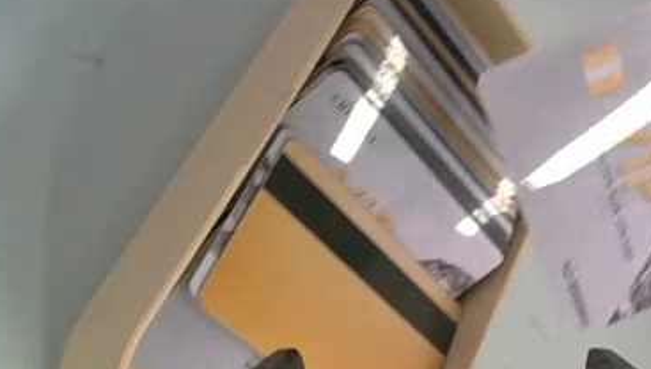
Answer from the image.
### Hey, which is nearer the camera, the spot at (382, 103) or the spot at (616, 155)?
The spot at (616, 155).

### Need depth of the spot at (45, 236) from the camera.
Roughly 204 millimetres.

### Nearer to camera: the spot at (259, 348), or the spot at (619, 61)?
The spot at (619, 61).

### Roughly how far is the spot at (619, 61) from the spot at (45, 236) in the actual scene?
Roughly 145 millimetres.

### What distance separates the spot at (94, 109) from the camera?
Roughly 215 millimetres.

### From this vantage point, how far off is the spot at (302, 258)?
Roughly 206 millimetres.

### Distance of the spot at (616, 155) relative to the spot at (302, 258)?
Roughly 86 millimetres.

